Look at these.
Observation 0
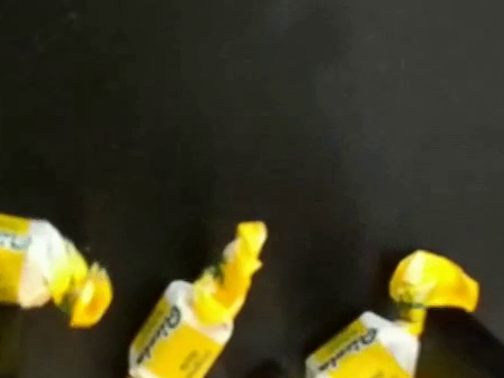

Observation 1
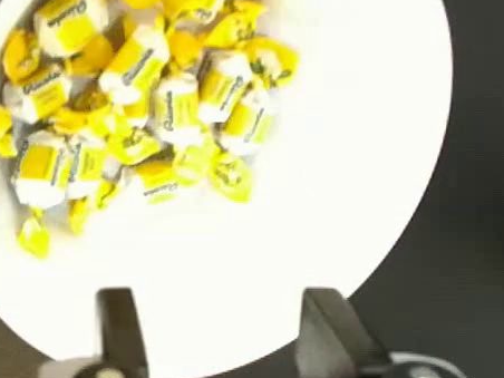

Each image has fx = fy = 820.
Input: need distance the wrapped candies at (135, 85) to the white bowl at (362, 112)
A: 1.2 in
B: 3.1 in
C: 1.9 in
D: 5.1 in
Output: B: 3.1 in
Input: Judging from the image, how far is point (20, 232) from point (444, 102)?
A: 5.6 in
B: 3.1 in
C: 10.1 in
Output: A: 5.6 in
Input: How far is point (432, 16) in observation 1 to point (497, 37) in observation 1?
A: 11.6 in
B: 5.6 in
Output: B: 5.6 in
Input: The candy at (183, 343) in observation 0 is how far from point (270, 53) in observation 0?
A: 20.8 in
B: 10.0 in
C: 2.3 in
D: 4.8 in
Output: C: 2.3 in
